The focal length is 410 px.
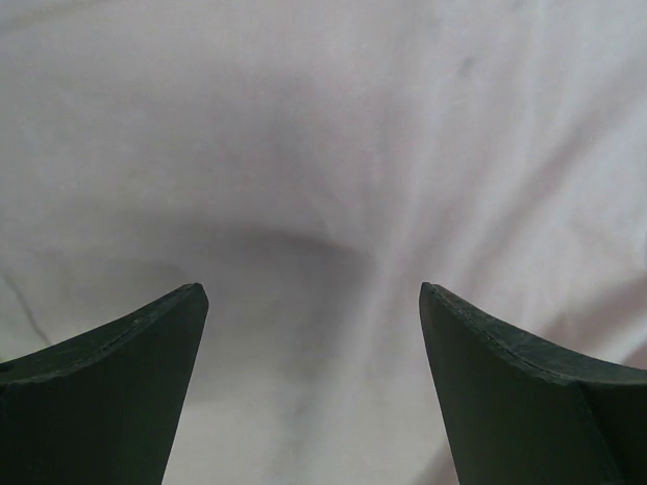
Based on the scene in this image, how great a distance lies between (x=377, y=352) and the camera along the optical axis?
0.192 m

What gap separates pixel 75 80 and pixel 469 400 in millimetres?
152

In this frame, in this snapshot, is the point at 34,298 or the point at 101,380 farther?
the point at 34,298

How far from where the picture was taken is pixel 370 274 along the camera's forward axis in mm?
180

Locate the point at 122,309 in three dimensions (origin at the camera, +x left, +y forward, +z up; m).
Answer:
(0.077, 0.156, -0.026)

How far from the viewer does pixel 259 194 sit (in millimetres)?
158

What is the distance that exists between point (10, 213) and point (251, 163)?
0.083 metres

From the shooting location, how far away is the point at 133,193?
14.6 centimetres

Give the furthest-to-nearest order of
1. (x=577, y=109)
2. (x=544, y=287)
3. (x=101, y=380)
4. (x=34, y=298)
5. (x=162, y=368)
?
(x=544, y=287)
(x=577, y=109)
(x=34, y=298)
(x=162, y=368)
(x=101, y=380)

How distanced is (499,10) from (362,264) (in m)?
0.117

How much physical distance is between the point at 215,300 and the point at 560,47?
0.594ft

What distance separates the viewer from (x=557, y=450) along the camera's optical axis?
64 millimetres

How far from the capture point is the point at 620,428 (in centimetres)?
5.2

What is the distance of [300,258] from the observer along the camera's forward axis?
0.555ft

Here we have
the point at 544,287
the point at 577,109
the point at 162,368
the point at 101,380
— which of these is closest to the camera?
the point at 101,380

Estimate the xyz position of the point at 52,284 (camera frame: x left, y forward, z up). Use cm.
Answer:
(9.8, 14.7, -1.5)

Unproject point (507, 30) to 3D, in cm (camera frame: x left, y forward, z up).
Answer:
(-7.5, 16.5, 8.7)

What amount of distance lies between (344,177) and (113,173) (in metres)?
0.085

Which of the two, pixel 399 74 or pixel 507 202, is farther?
pixel 507 202

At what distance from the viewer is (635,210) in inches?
8.30

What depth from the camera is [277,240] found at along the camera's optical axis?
164 millimetres

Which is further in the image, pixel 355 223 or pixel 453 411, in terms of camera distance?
pixel 355 223
